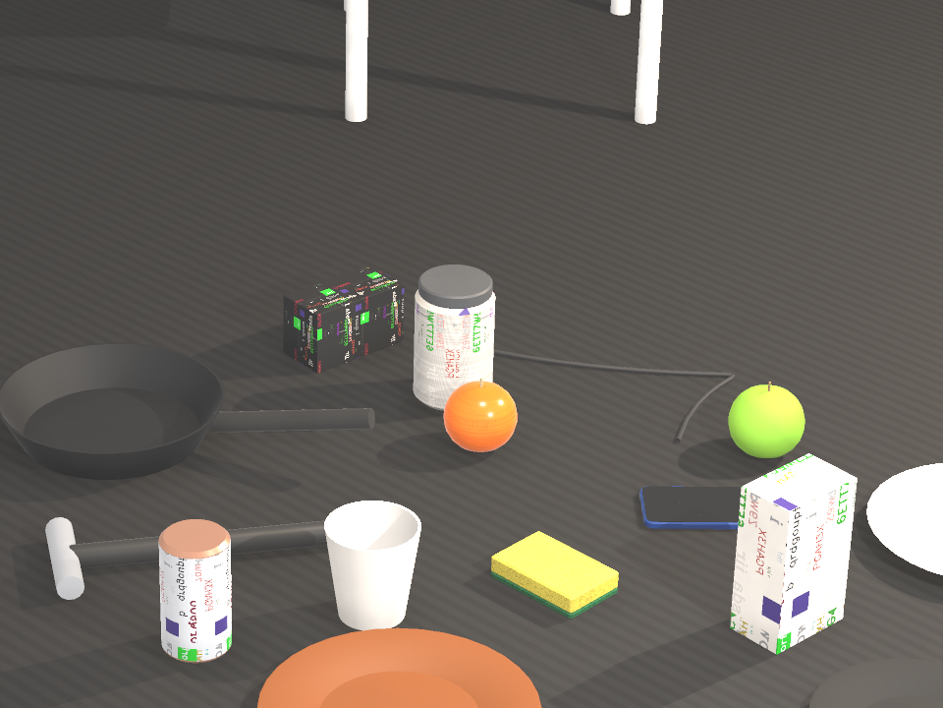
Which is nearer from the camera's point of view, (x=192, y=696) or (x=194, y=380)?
(x=192, y=696)

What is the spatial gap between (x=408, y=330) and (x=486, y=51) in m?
0.833

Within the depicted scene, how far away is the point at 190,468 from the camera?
3099 millimetres

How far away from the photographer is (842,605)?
2871 millimetres

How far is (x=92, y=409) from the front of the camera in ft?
10.482

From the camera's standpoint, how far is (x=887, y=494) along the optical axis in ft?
10.030

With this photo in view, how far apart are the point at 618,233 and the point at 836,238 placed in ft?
0.870

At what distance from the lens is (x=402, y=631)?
9.235ft

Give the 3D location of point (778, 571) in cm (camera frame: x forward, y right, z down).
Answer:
(278.5, 28.7, 20.3)

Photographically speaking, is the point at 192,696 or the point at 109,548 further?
the point at 109,548

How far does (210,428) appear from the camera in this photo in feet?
10.415

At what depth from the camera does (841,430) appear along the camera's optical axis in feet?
10.522

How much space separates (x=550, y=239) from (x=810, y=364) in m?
0.414

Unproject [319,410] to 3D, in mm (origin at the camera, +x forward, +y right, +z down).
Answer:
(3081, -157, 58)

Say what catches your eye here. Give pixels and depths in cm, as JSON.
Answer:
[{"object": "box", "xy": [793, 553], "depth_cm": 277.8}]

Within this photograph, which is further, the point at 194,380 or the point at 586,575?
the point at 194,380

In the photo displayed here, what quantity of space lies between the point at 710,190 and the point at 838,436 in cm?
62.0

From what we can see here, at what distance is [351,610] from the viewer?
283.3cm
